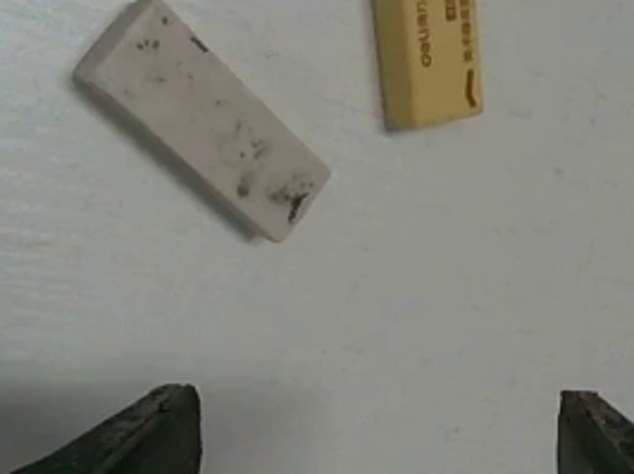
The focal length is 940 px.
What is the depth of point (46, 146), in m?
0.180
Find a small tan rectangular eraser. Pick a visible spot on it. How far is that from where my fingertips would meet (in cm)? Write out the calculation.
Where the fingertips would meet: at (374, 410), depth ≈ 14.9 cm
Small tan rectangular eraser: at (430, 20), depth ≈ 21.3 cm
Ahead = object depth - fingertip depth = 21.3 - 14.9 = 6.4 cm
Right of the fingertips ≈ 1.0 cm
Down from the fingertips ≈ -8.2 cm
Distance = √(ahead² + right² + down²) = √(6.4² + 1.0² + (-8.2)²) = 10.4 cm
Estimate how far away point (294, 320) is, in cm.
22.4
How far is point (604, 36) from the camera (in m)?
0.267
